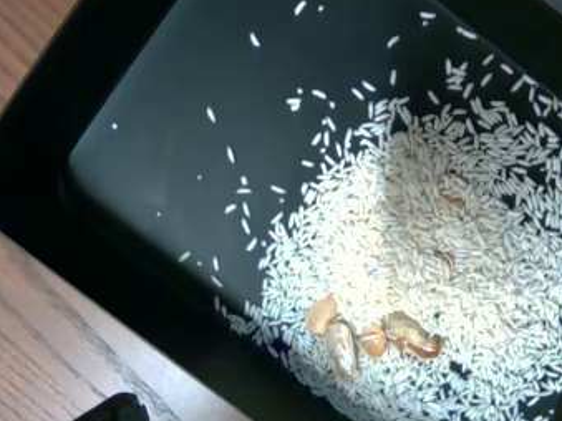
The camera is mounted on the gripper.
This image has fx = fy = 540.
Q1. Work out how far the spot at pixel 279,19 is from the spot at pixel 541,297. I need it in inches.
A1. About 7 in.

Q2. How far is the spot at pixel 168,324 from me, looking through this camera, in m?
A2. About 0.23 m.

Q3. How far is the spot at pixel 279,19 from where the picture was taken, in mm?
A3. About 233 mm.

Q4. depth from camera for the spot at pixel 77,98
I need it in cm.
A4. About 23 cm.

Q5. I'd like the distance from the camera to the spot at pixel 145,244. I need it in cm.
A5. About 25 cm.

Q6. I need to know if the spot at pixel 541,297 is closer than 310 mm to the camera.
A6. Yep.

